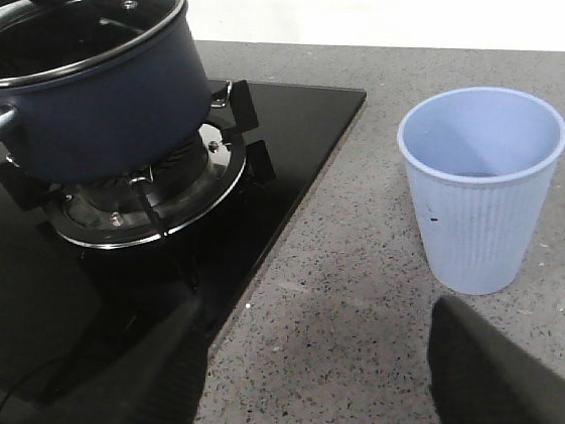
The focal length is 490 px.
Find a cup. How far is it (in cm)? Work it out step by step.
Pixel: (482, 147)
Opposite edges: (432, 272), (499, 88)
Span in pixels = sqrt((499 - 432)^2 + (272 - 88)^2) = 196 px
True span: about 11.9 cm
Distance from the camera = focal length * true span / span in pixels = 490 * 11.9 / 196 = 29.8 cm
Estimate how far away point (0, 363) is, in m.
0.326
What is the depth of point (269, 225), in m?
0.380
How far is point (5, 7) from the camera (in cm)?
35.6
